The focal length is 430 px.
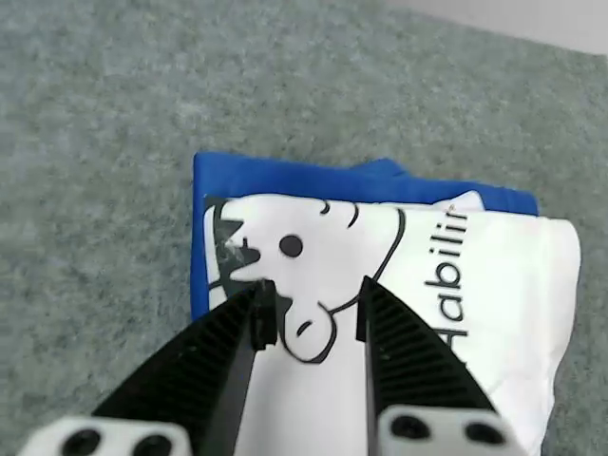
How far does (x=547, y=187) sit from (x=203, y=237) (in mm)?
268

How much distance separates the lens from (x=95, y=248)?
190mm

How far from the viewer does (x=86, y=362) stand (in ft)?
0.567

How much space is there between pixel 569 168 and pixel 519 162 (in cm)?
5.4

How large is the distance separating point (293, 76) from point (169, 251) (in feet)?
0.444

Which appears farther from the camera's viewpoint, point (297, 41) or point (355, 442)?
point (297, 41)

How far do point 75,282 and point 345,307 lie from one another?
0.370 feet

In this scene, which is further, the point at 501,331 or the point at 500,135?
the point at 500,135

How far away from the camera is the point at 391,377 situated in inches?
3.43

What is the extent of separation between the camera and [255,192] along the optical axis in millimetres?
192

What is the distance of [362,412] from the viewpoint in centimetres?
17.7

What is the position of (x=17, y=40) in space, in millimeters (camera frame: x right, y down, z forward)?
(-135, -90, 212)

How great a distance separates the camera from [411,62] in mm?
312

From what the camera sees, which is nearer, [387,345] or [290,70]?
[387,345]

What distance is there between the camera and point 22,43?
0.212m

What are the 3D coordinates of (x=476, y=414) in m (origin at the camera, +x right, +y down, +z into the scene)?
(0.032, 0.034, 0.077)

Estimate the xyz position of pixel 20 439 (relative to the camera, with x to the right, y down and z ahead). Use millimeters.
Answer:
(-99, 78, 156)

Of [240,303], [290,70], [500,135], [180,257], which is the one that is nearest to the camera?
[240,303]

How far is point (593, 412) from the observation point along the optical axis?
10.31 inches

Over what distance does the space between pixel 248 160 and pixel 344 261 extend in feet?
0.212

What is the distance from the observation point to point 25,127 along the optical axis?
0.198m

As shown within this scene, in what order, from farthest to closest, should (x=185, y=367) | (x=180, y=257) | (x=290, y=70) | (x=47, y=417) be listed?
(x=290, y=70) > (x=180, y=257) > (x=47, y=417) > (x=185, y=367)

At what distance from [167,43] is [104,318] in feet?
0.504
